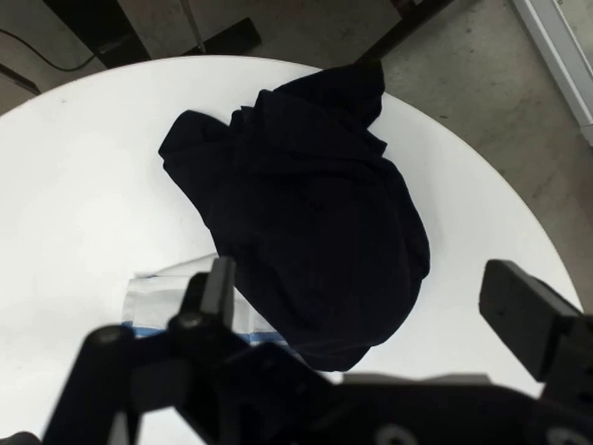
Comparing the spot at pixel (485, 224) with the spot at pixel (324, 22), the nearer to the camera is the spot at pixel (485, 224).
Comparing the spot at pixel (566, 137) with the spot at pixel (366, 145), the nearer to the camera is the spot at pixel (366, 145).
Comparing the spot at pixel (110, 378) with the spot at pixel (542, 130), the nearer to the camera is the spot at pixel (110, 378).
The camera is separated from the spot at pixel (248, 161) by 0.444 meters.
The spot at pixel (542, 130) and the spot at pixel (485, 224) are 0.880 meters apart.
